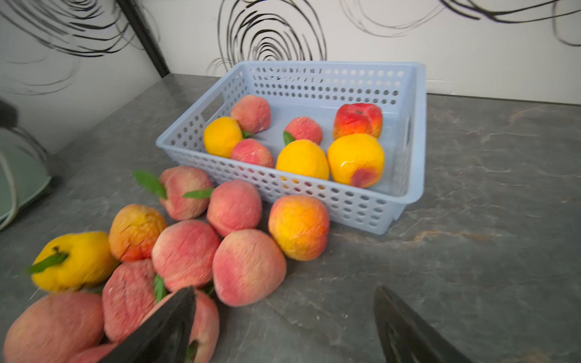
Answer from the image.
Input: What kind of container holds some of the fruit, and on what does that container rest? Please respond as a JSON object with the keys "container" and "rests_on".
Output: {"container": "perforated basket", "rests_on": "table"}
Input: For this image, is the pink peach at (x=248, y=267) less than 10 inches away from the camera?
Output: Yes
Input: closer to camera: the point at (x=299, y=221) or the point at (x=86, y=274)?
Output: point at (x=299, y=221)
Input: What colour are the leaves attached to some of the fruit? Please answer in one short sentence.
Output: The leaves are green.
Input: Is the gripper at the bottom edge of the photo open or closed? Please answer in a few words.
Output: The gripper is open.
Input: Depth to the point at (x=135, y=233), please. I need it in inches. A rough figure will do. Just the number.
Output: 9
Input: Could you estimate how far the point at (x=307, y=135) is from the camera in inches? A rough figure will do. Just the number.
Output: 12
